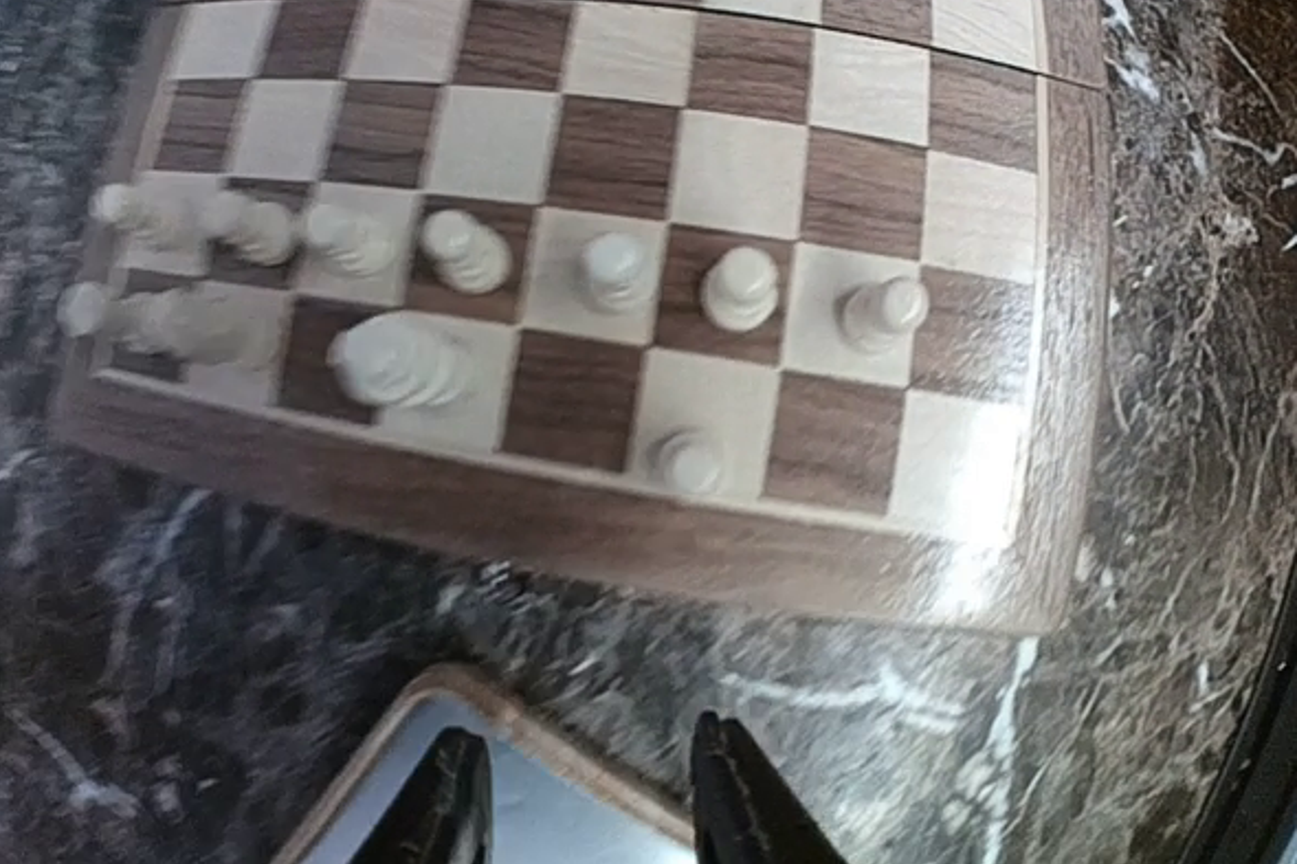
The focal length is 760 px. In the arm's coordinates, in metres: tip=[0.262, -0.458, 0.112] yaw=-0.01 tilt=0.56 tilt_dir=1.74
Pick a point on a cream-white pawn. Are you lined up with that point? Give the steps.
Cream-white pawn: pixel (469, 253)
Where the gripper would land: (634, 612)
Error right in the image ≈ -0.031 m
Error up in the image ≈ 0.085 m
Image right, in the arm's axes = (cos(yaw), sin(yaw)) = (cos(-0.01), sin(-0.01)) = (1.000, -0.010)
Image up, in the arm's axes = (-sin(yaw), cos(yaw)) = (0.010, 1.000)
Move = error right · image right + error up · image up = -0.031 · (1.000, -0.010) + 0.085 · (0.010, 1.000) = (-0.030, 0.085) m
Goal = tip + move = (0.262, -0.458) + (-0.030, 0.085) = (0.232, -0.373) m
Distance to move = √((-0.030)² + 0.085²) = 0.090 m
Lined up (within 0.02 m)? 0.090 ≥ 0.02, so no
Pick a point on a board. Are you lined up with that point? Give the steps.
Board: pixel (722, 40)
Where the gripper would land: (634, 612)
Error right in the image ≈ 0.029 m
Error up in the image ≈ 0.142 m
Image right, in the arm's axes = (cos(yaw), sin(yaw)) = (cos(-0.01), sin(-0.01)) = (1.000, -0.010)
Image up, in the arm's axes = (-sin(yaw), cos(yaw)) = (0.010, 1.000)
Move = error right · image right + error up · image up = 0.029 · (1.000, -0.010) + 0.142 · (0.010, 1.000) = (0.030, 0.142) m
Goal = tip + move = (0.262, -0.458) + (0.030, 0.142) = (0.292, -0.316) m
Distance to move = √(0.030² + 0.142²) = 0.145 m
Lined up (within 0.02 m)? 0.145 ≥ 0.02, so no
